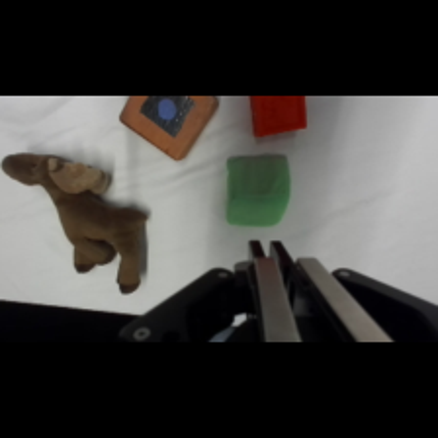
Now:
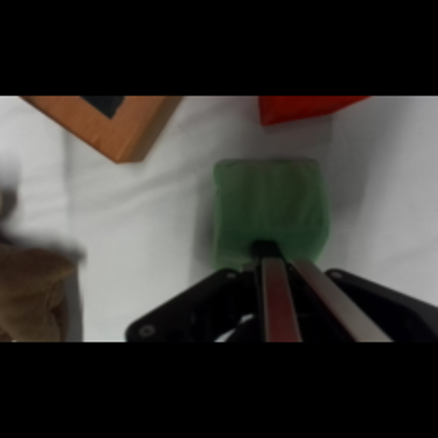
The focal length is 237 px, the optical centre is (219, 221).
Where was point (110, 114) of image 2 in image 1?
[174, 135]
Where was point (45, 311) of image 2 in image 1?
[135, 241]
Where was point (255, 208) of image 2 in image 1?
[249, 184]
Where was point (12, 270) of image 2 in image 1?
[119, 218]
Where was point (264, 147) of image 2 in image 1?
[256, 149]
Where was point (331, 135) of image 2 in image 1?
[294, 142]
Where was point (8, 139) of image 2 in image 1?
[109, 145]
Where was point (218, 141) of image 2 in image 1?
[229, 145]
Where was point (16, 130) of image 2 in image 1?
[114, 139]
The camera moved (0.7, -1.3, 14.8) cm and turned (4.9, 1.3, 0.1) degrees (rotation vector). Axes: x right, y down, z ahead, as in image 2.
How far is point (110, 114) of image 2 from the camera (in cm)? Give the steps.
In image 1: (174, 135)
Lens distortion: small
Corrected for the turn = (174, 135) rotated by (-4.9, -1.3, -0.1) degrees = (170, 157)
Shift in x = 170 - 110 = 60 px
Pixels from centre = 170 - 219 = -49 px
Depth = (focal length * move right - pixels from centre * move ahead) / shift = (237 * 0.7 - (-49) * 14.8) / 60 = (165.9 - (-725.2)) / 60 = 891.1 / 60 = 14.9 cm
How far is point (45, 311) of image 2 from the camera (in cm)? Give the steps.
In image 1: (135, 241)
Lens distortion: small
Corrected for the turn = (135, 241) rotated by (-4.9, -1.3, -0.1) degrees = (128, 262)
Shift in x = 128 - 45 = 83 px
Pixels from centre = 128 - 219 = -91 px
Depth = (focal length * move right - pixels from centre * move ahead) / shift = (237 * 0.7 - (-91) * 14.8) / 83 = (165.9 - (-1346.8)) / 83 = 1512.7 / 83 = 18.2 cm
